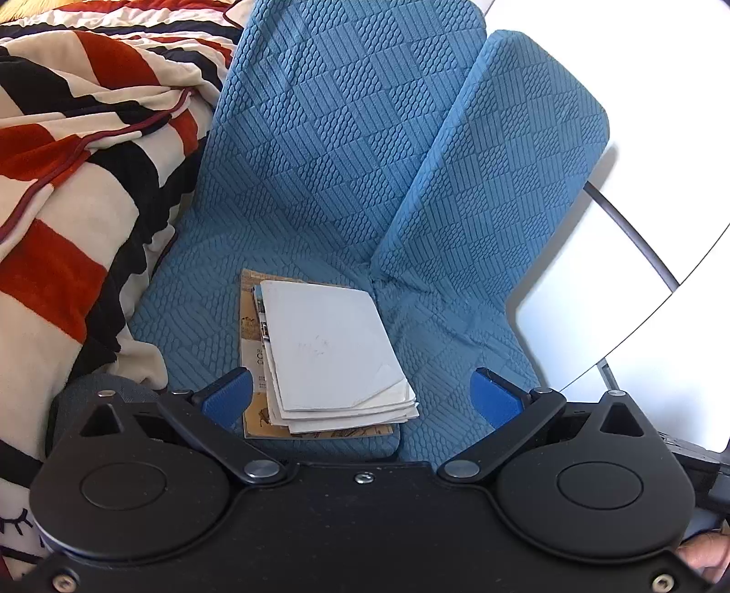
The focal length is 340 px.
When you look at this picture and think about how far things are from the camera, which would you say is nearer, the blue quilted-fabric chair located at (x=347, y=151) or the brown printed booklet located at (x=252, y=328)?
The brown printed booklet, it seems.
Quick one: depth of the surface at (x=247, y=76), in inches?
It's about 16.2 in away.
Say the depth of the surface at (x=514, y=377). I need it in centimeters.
60.3 cm from the camera.
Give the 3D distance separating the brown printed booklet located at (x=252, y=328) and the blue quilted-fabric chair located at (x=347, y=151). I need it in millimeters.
Best guess: 314 mm.
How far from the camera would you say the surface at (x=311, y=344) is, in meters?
The depth is 0.406 m.
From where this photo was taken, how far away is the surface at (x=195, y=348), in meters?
About 0.380 m.
